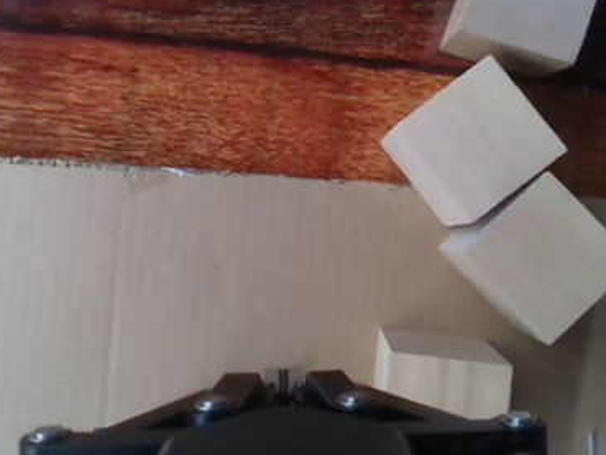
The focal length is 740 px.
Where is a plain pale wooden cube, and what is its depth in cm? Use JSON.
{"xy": [539, 255], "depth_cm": 35.8}
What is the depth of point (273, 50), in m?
0.424
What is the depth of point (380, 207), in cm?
41.9
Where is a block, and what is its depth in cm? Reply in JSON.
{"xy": [473, 143], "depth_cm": 36.3}
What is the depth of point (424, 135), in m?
0.365
